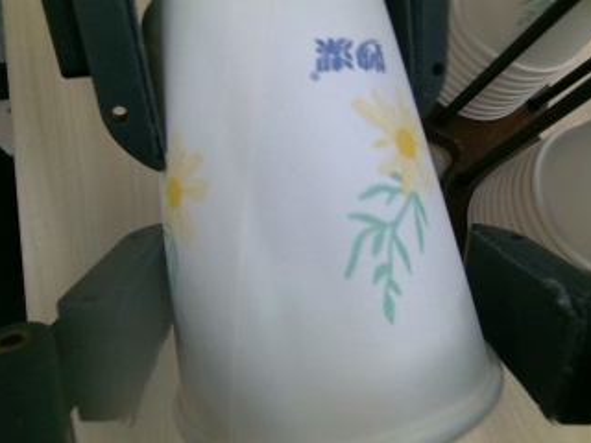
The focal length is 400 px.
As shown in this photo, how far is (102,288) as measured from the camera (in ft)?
0.22

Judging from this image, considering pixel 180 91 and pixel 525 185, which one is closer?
pixel 180 91

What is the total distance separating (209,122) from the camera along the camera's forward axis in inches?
2.64

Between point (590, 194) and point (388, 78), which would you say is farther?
point (590, 194)

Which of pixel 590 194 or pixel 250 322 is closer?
pixel 250 322

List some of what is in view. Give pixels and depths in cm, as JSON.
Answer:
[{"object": "cup", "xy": [309, 240], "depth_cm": 6.3}]

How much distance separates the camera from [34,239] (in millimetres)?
192

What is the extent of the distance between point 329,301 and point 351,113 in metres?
0.03

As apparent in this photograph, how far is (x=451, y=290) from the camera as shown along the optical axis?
61mm

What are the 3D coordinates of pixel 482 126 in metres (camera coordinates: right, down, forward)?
(0.110, -0.056, 0.238)

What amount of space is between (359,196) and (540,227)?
0.459 feet

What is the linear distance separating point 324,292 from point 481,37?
18.5cm

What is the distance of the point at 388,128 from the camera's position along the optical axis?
69 millimetres

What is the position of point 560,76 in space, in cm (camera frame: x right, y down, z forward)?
(15.6, -8.6, 24.0)

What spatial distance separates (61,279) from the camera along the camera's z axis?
18.8cm

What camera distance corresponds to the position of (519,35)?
169 millimetres

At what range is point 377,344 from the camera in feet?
0.18

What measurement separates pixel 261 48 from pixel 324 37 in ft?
0.04
